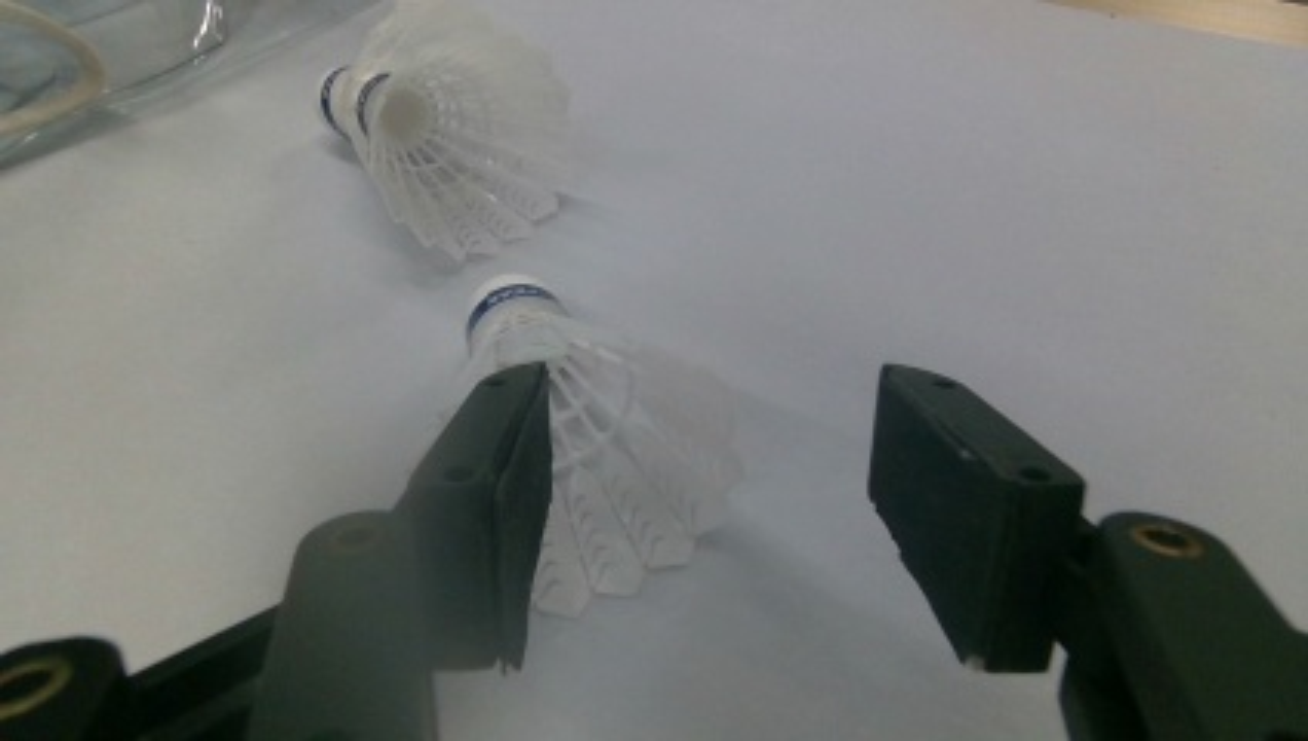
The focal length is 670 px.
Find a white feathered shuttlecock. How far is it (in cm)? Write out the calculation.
Position in the image: (448, 100)
Edges: (387, 199), (532, 47)
Size in the image = √((532 - 387)² + (199 - 47)²) = 210 px
Real size ≈ 6.6 cm
Distance from the camera = focal length × real size / size in the image = 670 × 6.6 / 210 = 21.1 cm
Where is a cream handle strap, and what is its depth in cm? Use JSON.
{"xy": [38, 115], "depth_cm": 25.6}
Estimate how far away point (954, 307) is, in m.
0.185
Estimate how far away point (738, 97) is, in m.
0.258
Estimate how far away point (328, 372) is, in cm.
18.2
